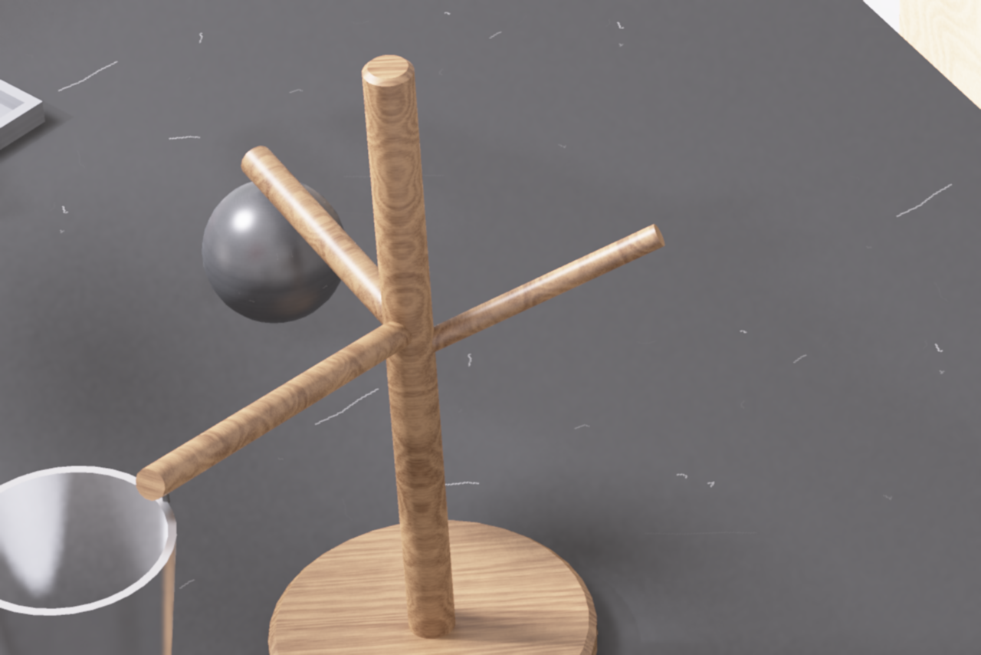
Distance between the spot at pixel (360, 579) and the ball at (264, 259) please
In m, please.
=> Approximately 0.14 metres
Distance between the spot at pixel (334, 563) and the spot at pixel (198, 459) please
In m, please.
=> Approximately 0.27 metres
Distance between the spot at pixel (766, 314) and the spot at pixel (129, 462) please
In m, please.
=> Approximately 0.28 metres
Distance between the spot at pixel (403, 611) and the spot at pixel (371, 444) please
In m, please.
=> Approximately 0.12 metres
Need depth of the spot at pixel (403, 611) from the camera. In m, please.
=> Approximately 1.65 metres
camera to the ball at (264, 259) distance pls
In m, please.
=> Approximately 1.61 metres
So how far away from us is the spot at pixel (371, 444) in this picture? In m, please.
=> Approximately 1.75 metres
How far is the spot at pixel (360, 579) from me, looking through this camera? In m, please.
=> Approximately 1.67 metres
